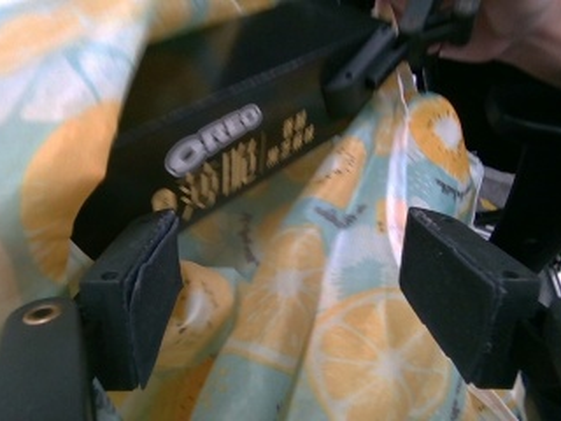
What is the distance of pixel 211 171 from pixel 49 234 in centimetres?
6.7

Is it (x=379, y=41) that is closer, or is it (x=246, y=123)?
(x=246, y=123)

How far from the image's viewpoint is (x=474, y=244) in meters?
0.09

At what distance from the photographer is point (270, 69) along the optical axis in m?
0.14

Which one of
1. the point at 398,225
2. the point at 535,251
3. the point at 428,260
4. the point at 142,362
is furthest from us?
the point at 535,251

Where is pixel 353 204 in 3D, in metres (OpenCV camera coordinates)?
(0.031, -0.003, 0.167)

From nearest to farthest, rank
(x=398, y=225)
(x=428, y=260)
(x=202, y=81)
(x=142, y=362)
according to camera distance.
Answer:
(x=142, y=362) < (x=428, y=260) < (x=202, y=81) < (x=398, y=225)

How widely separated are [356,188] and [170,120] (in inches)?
3.82

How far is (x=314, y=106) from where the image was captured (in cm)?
16.7

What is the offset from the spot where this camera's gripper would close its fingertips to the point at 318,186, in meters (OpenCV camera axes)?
(0.014, -0.018, 0.051)

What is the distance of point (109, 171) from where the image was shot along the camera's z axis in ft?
0.29

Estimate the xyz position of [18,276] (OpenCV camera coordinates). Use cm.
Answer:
(-5.4, 1.4, 7.4)

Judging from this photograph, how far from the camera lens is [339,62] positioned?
16.7cm

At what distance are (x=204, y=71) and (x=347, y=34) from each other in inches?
2.79

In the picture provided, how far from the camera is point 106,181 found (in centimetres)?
8.7

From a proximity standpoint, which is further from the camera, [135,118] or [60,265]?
[135,118]

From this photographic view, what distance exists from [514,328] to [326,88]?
122 millimetres

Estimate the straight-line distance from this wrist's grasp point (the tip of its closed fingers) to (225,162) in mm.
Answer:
42

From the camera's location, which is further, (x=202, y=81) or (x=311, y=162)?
(x=311, y=162)

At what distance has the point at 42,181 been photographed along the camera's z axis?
3.47 inches

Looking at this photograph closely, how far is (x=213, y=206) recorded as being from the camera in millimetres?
143

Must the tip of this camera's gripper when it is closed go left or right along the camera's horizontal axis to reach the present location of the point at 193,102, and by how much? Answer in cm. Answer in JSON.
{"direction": "left", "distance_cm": 2.6}

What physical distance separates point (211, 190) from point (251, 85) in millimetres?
40

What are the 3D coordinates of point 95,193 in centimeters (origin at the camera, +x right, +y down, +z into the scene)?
(-4.3, -0.4, 8.6)

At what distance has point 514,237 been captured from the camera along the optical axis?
41.8 centimetres

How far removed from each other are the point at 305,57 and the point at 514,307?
0.12m

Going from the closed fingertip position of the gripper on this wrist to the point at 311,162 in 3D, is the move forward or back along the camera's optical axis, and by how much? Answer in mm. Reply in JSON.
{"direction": "forward", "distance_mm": 67}
